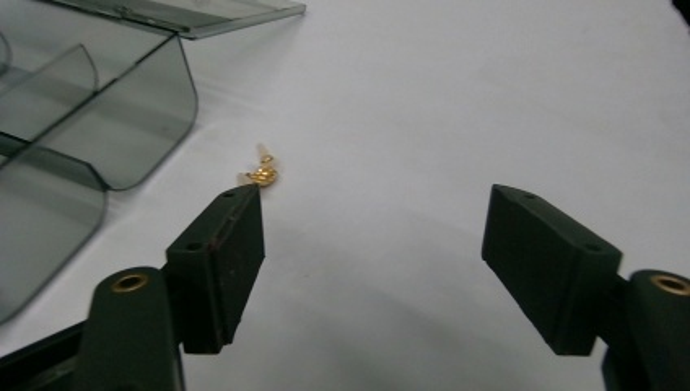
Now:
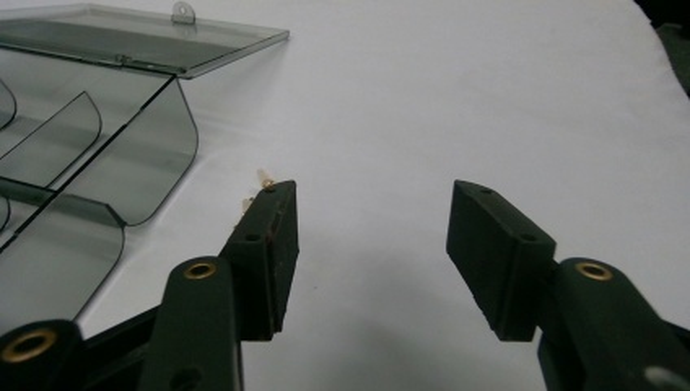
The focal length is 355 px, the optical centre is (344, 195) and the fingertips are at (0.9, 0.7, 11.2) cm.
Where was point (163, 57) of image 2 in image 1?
[168, 16]
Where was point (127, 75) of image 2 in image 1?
[127, 30]
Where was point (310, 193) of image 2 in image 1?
[311, 175]
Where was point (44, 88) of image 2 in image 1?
[40, 38]
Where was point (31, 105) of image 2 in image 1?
[27, 56]
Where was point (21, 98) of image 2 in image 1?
[17, 47]
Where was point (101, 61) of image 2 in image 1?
[99, 11]
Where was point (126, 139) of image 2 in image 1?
[115, 95]
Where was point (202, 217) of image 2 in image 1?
[193, 189]
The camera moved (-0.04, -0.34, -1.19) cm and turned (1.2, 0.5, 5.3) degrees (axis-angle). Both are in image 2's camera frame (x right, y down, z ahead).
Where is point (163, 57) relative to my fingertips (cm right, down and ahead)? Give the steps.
In image 1: (168, 16)
Lens distortion: small, but there's too little parallax to triangulate reliably
Depth by eye: about 17.5 cm
Right of the camera = (x - centre x) * depth / focal length = (163 - 344) * 17.5 / 355 = -8.9 cm
Down from the camera = (y - centre y) * depth / focal length = (57 - 195) * 17.5 / 355 = -6.8 cm
From the fingertips = (right, down, depth) - fingertips = (-8.9, -6.8, 17.5) - (0.9, 0.7, 11.2) = (-9.8, -7.5, 6.3) cm
Between the fingers? no
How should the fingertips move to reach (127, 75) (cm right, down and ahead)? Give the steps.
In image 1: (127, 30)
Lens distortion: small
With the camera's turn undone = (127, 30) rotated by (-1.2, -0.5, -5.3) degrees = (111, 59)
Shift in x = 111 - 127 = -16 px
Pixels from centre = 111 - 344 = -233 px
Depth = (focal length * move right - pixels from centre * move ahead) / shift = (355 * (-0.04) - (-233) * (-1.19)) / (-16) = (-14.2 - 277.27) / (-16) = -291.47 / (-16) = 18.2 cm
Right of the camera = (x - centre x) * depth / focal length = (127 - 344) * 18.2 / 355 = -11.1 cm
Down from the camera = (y - centre y) * depth / focal length = (75 - 195) * 18.2 / 355 = -6.2 cm
From the fingertips = (right, down, depth) - fingertips = (-11.1, -6.2, 18.2) - (0.9, 0.7, 11.2) = (-12.0, -6.9, 7.0) cm
Between the fingers? no
